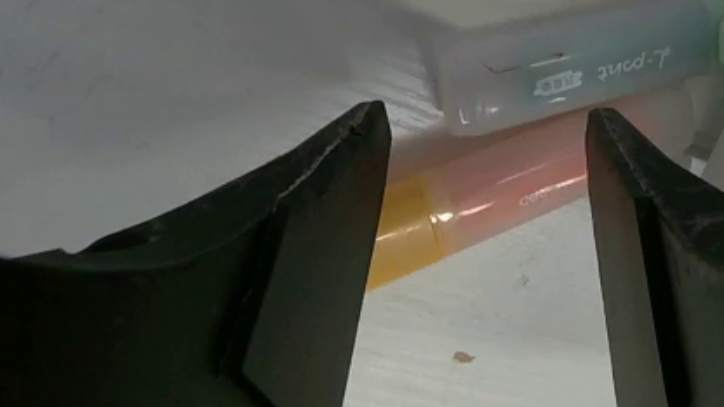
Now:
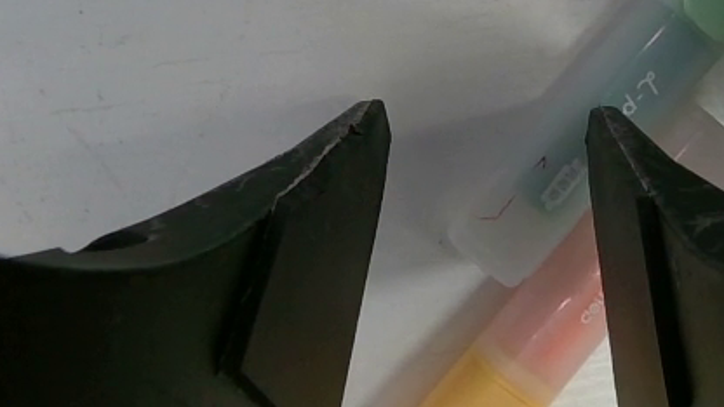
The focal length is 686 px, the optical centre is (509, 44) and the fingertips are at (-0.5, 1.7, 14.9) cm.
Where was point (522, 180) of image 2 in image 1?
[533, 59]
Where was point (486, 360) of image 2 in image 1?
[429, 193]
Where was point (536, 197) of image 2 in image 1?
[534, 80]
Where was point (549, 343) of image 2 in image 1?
[481, 204]
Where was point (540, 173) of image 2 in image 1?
[550, 63]
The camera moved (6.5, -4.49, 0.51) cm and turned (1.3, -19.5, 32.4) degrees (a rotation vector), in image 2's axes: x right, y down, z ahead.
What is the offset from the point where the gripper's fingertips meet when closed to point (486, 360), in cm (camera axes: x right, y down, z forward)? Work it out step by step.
Match in image 1: (429, 193)
Lens distortion: small
With the camera's turn undone = (429, 193) rotated by (-1.3, 19.5, -32.4) degrees = (756, 169)
Disparity in x = 756 − 486 = 270 px
Pixels from centre = 756 − 509 = 247 px
Depth = (focal length × move right − pixels from centre × move ahead) ÷ disparity = (686 × 6.5 − 247 × 0.51) ÷ 270 = (4459 − 125.97) ÷ 270 = 4333.03 ÷ 270 = 16.0 cm
Right of the camera = (x − centre x) × depth ÷ focal length = (486 − 509) × 16.0 ÷ 686 = -0.5 cm
Down from the camera = (y − centre y) × depth ÷ focal length = (360 − 44) × 16.0 ÷ 686 = 7.4 cm
From the fingertips = (right, down, depth) − fingertips = (-0.5, 7.4, 16.0) − (-0.5, 1.7, 14.9) = (0.0, 5.7, 1.1) cm
Between the fingers? no
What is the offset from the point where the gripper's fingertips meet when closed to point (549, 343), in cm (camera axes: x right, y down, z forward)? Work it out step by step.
Match in image 1: (481, 204)
Lens distortion: small
With the camera's turn undone = (481, 204) rotated by (-1.3, 19.5, -32.4) degrees = (813, 153)
Disparity in x = 813 − 549 = 264 px
Pixels from centre = 813 − 509 = 304 px
Depth = (focal length × move right − pixels from centre × move ahead) ÷ disparity = (686 × 6.5 − 304 × 0.51) ÷ 264 = (4459 − 155.04) ÷ 264 = 4303.96 ÷ 264 = 16.3 cm
Right of the camera = (x − centre x) × depth ÷ focal length = (549 − 509) × 16.3 ÷ 686 = 1.0 cm
Down from the camera = (y − centre y) × depth ÷ focal length = (343 − 44) × 16.3 ÷ 686 = 7.1 cm
From the fingertips = (right, down, depth) − fingertips = (1.0, 7.1, 16.3) − (-0.5, 1.7, 14.9) = (1.5, 5.4, 1.4) cm
Between the fingers? no
